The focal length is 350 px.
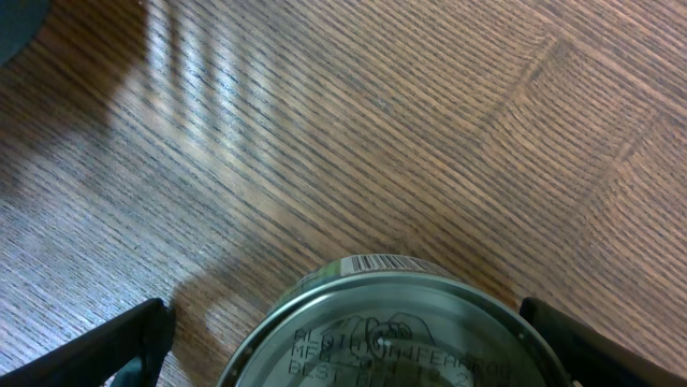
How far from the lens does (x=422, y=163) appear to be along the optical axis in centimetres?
10.2

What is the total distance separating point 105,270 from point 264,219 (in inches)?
1.91

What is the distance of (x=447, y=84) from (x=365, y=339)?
7.5 cm

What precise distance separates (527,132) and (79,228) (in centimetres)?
13.5

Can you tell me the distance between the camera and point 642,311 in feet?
0.333

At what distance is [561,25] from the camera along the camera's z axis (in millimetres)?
105

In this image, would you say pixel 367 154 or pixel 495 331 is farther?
pixel 367 154

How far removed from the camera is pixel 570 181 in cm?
10.3

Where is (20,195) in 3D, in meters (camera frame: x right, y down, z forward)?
(-0.095, 0.000, 0.101)

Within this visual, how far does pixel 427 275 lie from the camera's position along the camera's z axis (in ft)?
0.235

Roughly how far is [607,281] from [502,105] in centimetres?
6.1

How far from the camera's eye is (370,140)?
0.337 ft

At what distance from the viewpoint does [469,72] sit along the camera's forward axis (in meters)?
0.104

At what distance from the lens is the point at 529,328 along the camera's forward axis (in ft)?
0.231

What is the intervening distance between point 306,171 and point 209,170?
0.028 meters

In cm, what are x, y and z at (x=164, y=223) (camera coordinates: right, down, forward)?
(-5.2, 0.8, 10.1)

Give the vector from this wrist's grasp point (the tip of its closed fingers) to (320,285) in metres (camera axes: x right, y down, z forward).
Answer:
(-0.004, -0.014, -0.021)

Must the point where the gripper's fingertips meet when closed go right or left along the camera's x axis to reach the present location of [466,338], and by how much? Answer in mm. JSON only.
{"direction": "right", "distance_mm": 26}

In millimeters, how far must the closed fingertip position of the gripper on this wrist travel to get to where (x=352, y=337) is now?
25

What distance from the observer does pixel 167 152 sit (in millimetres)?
102

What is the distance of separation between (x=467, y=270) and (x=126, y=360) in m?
0.090

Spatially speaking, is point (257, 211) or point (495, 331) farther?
point (257, 211)

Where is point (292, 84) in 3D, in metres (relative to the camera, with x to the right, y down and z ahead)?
(-0.015, -0.033, 0.103)
